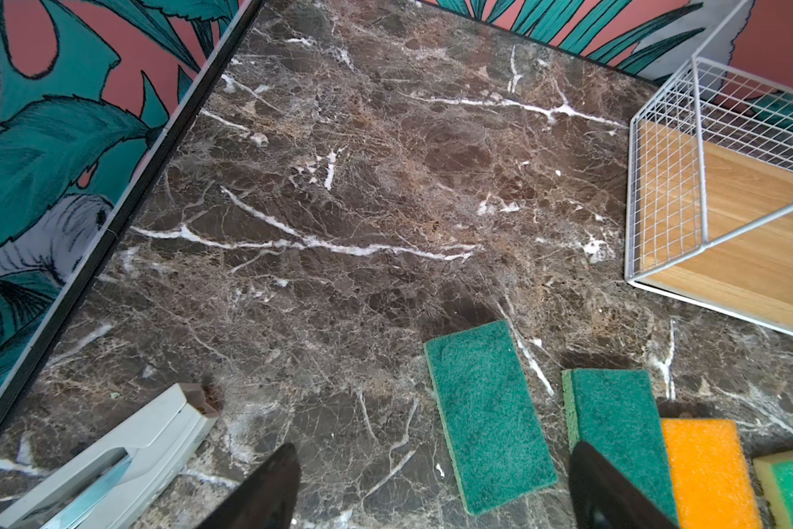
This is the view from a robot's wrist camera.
**Question:** If the wrist camera were aimed at the orange sponge @ (709, 471), which way should it pan to aim at the green sponge @ (493, 432), left or right?
**Answer:** left

**Question:** To approach the green sponge @ (493, 432) from the side facing the orange sponge @ (709, 471), do I come in from the left or right, in the camera view?
**Answer:** right

